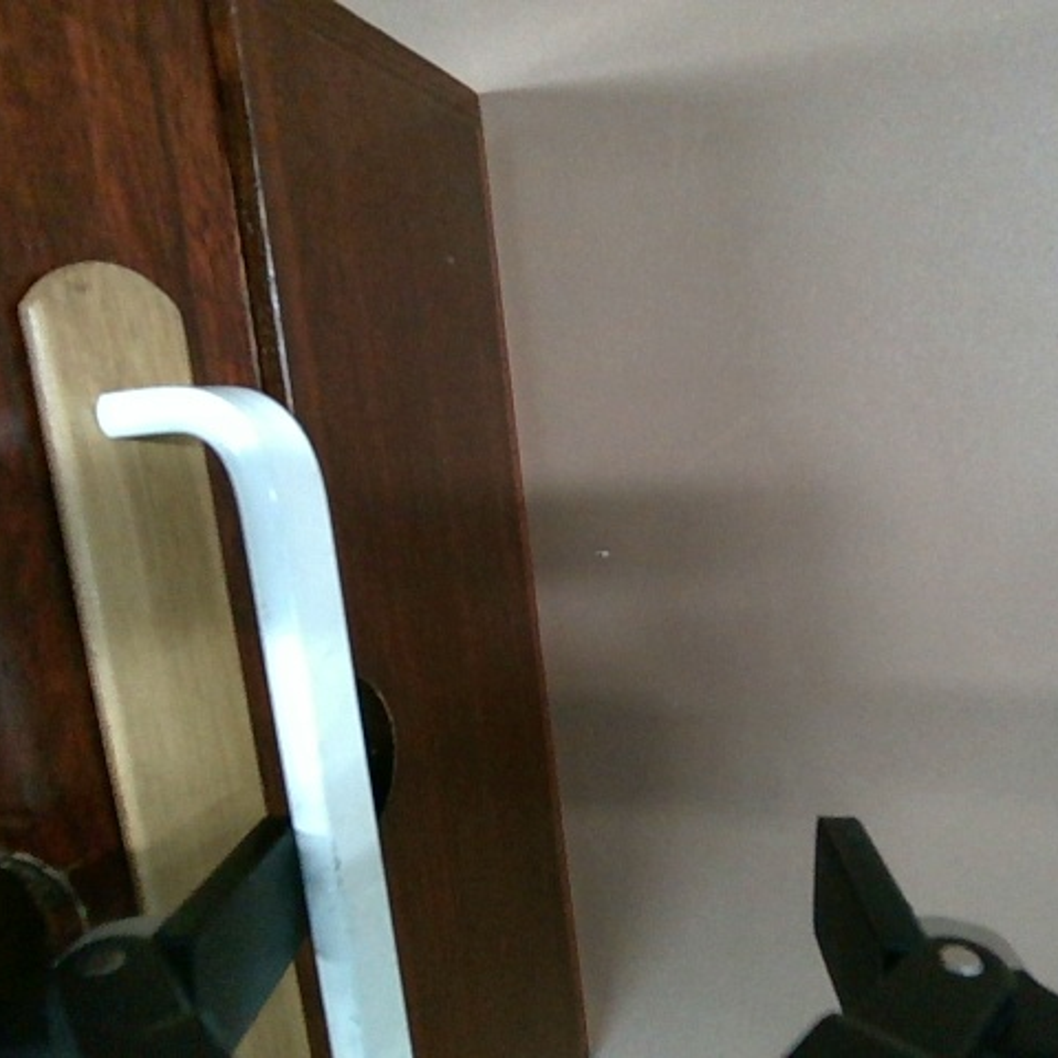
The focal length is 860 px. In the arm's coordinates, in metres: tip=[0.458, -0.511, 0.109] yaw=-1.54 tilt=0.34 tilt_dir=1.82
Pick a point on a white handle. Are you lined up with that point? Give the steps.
White handle: pixel (261, 441)
Going straight down, the gripper lands at: (708, 672)
Error right in the image ≈ -0.032 m
Error up in the image ≈ 0.082 m
Image right, in the arm's axes = (cos(yaw), sin(yaw)) = (cos(-1.54), sin(-1.54)) = (0.031, -1.000)
Image up, in the arm's axes = (-sin(yaw), cos(yaw)) = (1.000, 0.031)
Move = error right × image right + error up × image up = -0.032 × (0.031, -1.000) + 0.082 × (1.000, 0.031) = (0.081, 0.035) m
Goal = tip + move = (0.458, -0.511) + (0.081, 0.035) = (0.539, -0.476) m
Length of the move = √(0.081² + 0.035²) = 0.088 m
Lined up (within 0.02 m)? 0.088 ≥ 0.02, so no
